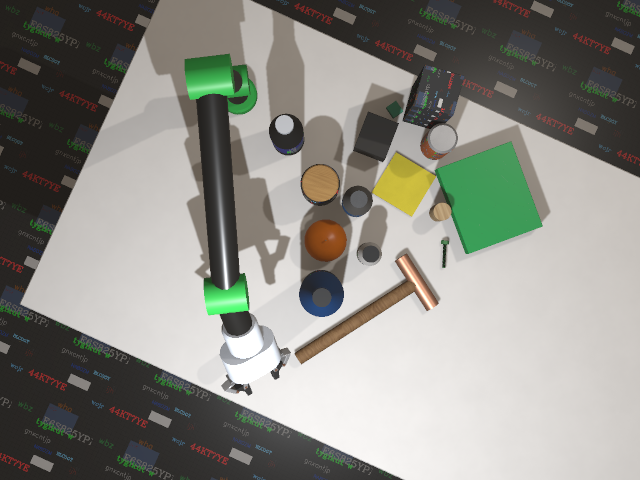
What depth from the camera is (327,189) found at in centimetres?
177.2

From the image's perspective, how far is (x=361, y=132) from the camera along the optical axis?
5.988ft

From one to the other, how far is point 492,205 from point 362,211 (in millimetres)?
249

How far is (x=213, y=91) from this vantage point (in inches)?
51.21

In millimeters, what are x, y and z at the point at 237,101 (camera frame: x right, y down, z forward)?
(-148, -249, 1821)

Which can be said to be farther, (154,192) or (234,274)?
(154,192)

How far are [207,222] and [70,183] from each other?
54.62 inches

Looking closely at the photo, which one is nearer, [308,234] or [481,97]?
[308,234]

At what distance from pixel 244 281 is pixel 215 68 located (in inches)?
12.07

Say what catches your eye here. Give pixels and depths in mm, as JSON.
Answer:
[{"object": "cylinder", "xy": [440, 212], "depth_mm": 1820}]

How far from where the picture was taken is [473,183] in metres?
1.849

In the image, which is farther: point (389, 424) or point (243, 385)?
point (389, 424)

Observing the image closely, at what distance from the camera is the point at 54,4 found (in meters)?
2.676

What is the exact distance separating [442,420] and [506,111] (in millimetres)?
1072

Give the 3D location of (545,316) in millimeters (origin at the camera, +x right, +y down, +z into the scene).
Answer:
(421, 143, 1890)

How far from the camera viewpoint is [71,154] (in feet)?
8.767

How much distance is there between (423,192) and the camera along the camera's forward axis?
1.887 m

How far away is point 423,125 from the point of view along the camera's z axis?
1.871 meters
